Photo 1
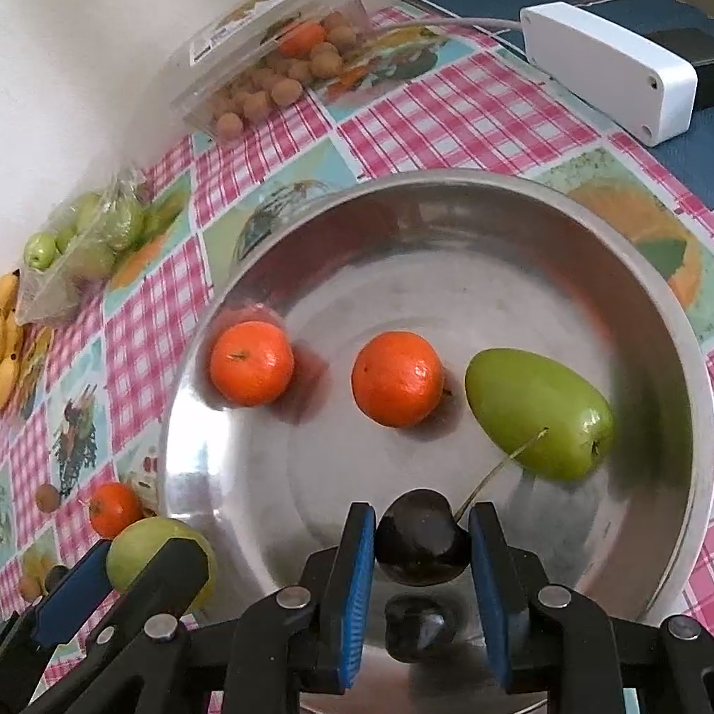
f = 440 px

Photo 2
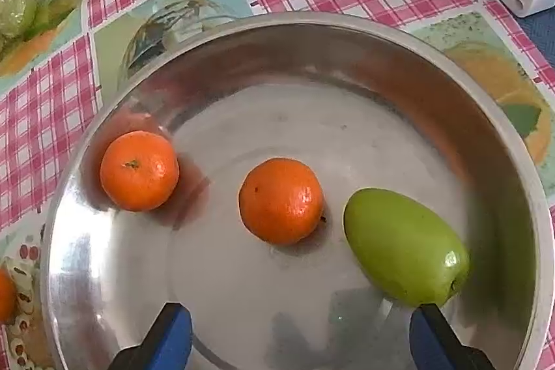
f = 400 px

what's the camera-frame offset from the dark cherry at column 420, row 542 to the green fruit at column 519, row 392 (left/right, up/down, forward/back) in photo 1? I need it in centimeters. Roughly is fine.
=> right by 3 centimeters, up by 4 centimeters and forward by 2 centimeters
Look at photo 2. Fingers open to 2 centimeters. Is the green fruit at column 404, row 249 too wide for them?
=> yes
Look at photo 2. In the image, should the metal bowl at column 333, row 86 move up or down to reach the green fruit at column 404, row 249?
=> down
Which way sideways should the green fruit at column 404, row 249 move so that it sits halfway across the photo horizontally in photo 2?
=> left
